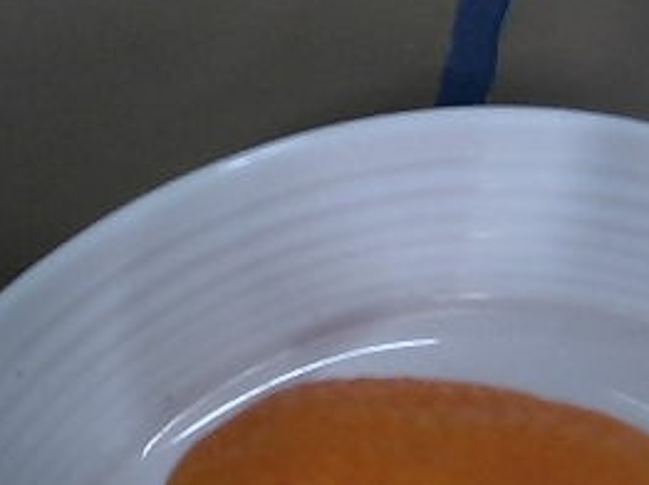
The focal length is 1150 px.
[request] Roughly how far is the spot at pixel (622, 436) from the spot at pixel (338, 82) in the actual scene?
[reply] Around 7.5 cm.
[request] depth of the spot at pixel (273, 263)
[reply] Around 16.8 cm.
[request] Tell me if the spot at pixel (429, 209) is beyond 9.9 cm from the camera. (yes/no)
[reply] Yes.
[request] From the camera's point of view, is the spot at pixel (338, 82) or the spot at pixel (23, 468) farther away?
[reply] The spot at pixel (338, 82).
